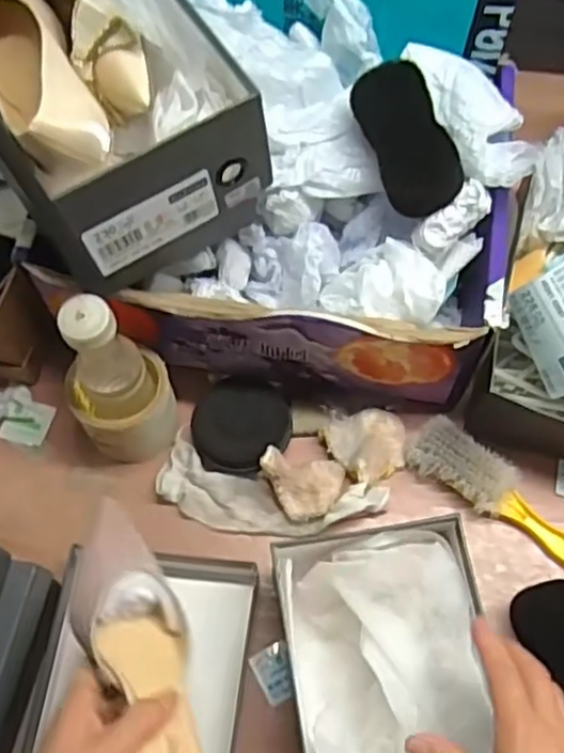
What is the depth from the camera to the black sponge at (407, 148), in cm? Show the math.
Edges: (374, 67), (440, 210)
Physical size parallel to the image plane ≈ 12.8 cm
Size in the image = sqrt((440 - 374)^2 + (210 - 67)^2) = 157 px
Focal length ≈ 710 px
Depth = focal length * physical size / size in the image = 710 * 12.8 / 157 = 57.9 cm
